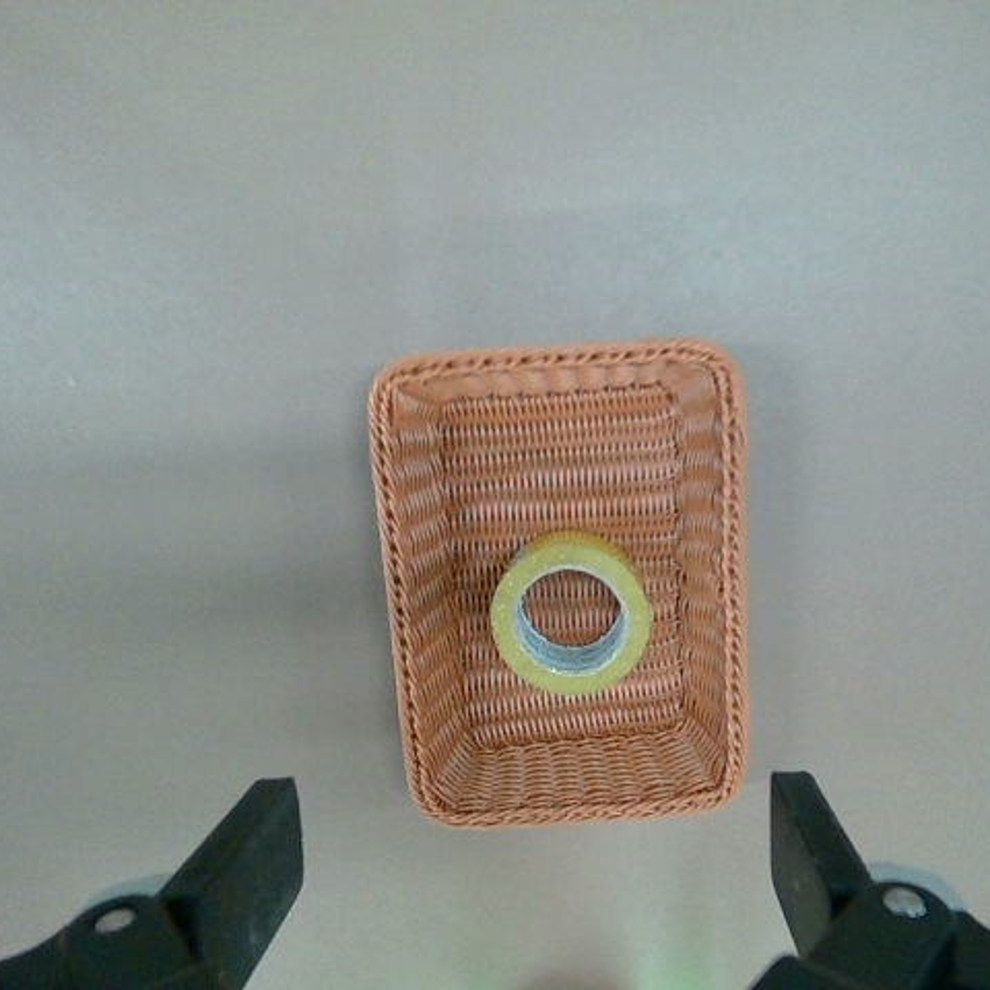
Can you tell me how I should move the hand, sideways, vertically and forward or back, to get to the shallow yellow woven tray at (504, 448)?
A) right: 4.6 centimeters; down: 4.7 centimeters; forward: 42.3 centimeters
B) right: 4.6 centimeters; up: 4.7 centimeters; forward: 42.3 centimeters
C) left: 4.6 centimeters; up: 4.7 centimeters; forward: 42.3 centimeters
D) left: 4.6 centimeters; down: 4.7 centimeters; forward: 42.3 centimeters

C

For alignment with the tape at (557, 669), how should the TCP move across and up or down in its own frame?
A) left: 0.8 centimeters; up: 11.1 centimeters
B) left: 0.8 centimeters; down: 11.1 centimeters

B

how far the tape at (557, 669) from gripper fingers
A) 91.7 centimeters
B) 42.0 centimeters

B

